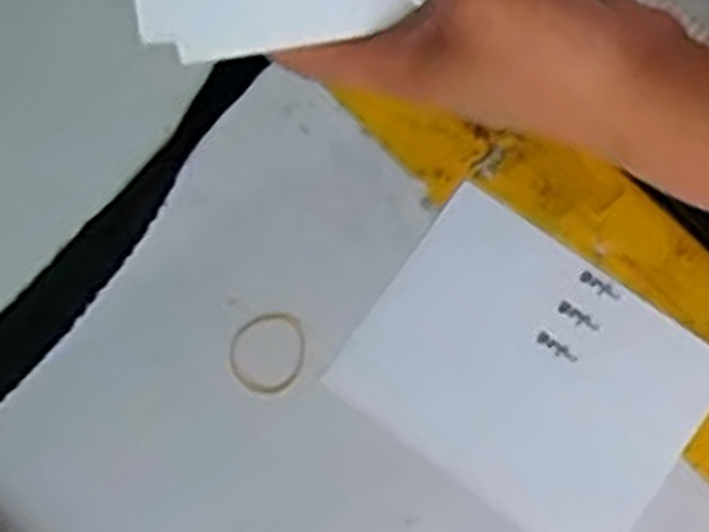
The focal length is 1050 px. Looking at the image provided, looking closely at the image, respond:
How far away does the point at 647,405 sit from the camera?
50.6cm

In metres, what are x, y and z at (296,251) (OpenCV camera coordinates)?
(-0.029, -0.007, 0.542)

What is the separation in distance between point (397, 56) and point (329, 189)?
0.675 ft

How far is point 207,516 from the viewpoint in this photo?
50.8cm

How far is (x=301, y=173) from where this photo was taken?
0.55 metres

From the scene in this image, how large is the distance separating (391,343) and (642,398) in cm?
12.6

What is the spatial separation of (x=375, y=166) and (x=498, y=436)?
15.2 centimetres

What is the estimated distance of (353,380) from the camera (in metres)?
0.53

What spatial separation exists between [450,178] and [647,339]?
12.8 cm

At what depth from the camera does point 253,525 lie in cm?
50.6

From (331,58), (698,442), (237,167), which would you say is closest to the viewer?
(331,58)

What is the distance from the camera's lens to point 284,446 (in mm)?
517

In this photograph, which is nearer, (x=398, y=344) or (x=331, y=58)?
(x=331, y=58)

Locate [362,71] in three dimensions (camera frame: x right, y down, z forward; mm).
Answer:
(3, -65, 353)

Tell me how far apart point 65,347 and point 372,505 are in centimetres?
17.6

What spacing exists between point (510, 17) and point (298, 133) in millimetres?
252

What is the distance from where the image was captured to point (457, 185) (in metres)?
0.54

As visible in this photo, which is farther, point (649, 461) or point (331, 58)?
point (649, 461)

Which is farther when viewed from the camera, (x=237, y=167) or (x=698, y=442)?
(x=237, y=167)

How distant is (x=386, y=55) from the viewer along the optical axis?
1.144ft

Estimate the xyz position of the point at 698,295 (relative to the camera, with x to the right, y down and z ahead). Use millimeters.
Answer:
(169, 15, 510)

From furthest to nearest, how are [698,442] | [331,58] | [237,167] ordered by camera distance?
[237,167], [698,442], [331,58]

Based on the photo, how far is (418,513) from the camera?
0.51 meters
